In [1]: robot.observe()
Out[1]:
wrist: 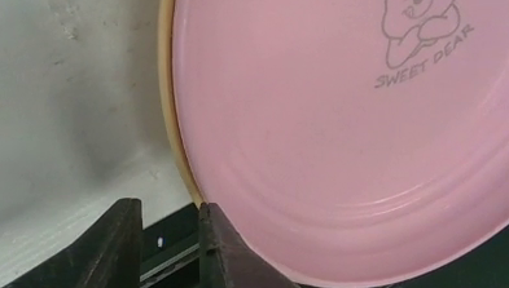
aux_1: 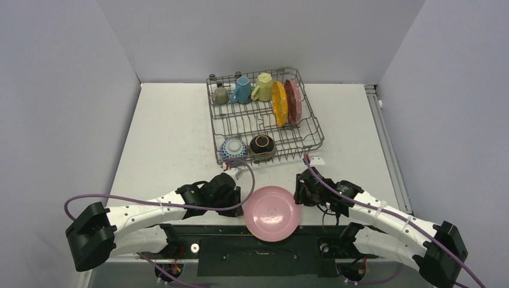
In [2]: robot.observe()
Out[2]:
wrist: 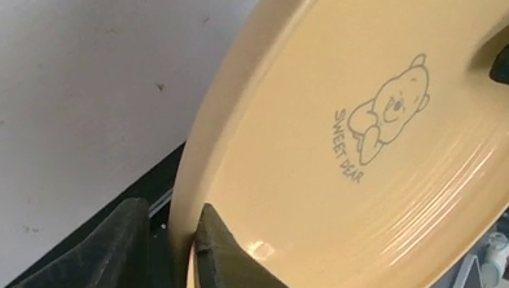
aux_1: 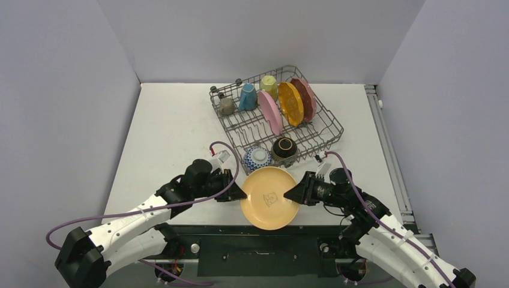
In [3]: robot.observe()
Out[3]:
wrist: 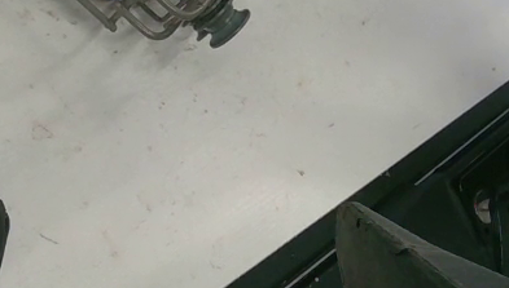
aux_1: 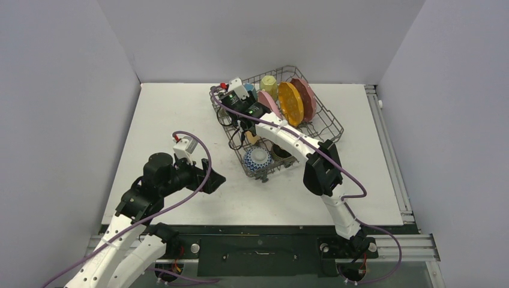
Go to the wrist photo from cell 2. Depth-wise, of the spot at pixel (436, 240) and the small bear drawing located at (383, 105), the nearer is the small bear drawing located at (383, 105).
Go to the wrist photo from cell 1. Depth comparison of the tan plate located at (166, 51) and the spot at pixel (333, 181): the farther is the spot at pixel (333, 181).
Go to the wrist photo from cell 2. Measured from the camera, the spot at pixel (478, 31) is 202 millimeters away.
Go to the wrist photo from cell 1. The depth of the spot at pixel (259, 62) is 174 millimeters.
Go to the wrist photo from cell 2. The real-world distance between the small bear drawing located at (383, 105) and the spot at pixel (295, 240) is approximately 55 millimeters.
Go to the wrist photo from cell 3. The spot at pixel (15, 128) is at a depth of 316 millimeters.
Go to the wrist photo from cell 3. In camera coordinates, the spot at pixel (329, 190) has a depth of 443 millimeters.
